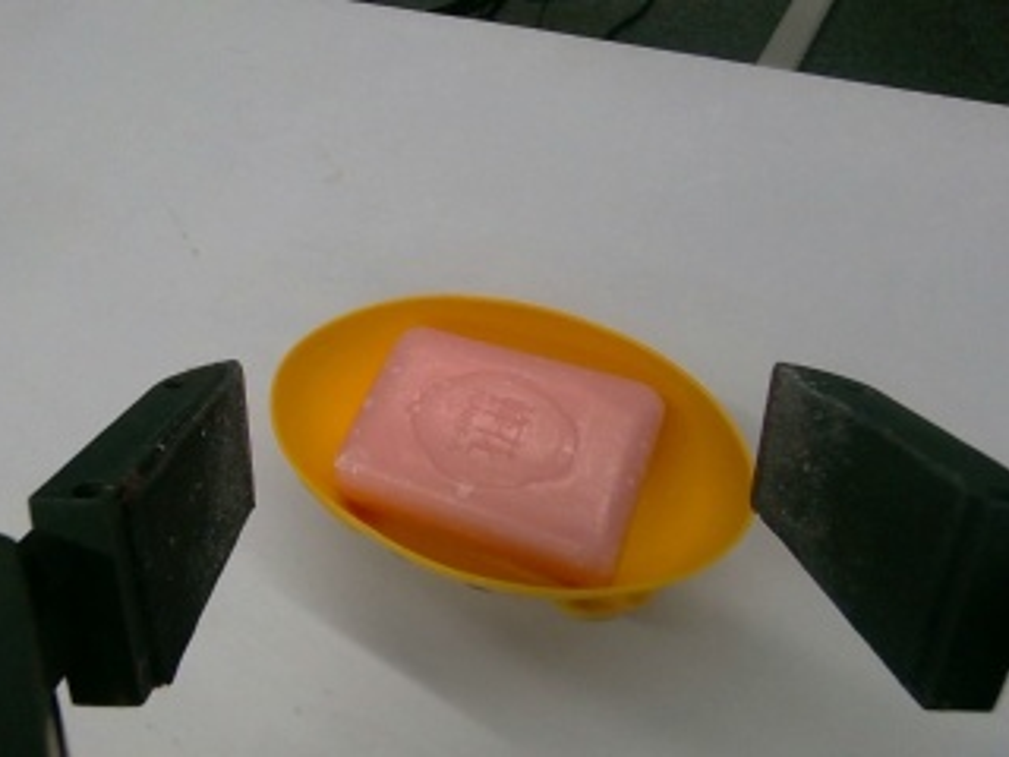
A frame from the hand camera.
<question>In this image, is the pink soap narrower than 10 cm? Yes or no?</question>
<answer>yes</answer>
<question>So how far away from us is the yellow bowl in this picture?</question>
<answer>16.7 cm</answer>
